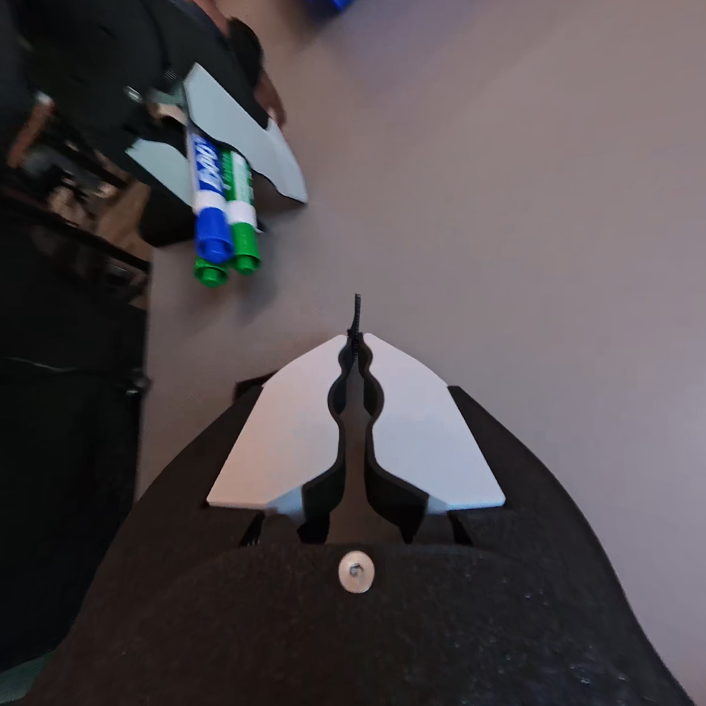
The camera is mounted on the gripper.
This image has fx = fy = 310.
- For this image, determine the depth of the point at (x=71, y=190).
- about 119.2 inches
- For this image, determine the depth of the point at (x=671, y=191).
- about 4.7 inches
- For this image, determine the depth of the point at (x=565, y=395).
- about 4.7 inches
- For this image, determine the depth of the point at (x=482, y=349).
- about 5.5 inches
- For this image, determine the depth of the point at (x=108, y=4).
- about 5.3 inches
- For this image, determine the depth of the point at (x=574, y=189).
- about 5.4 inches
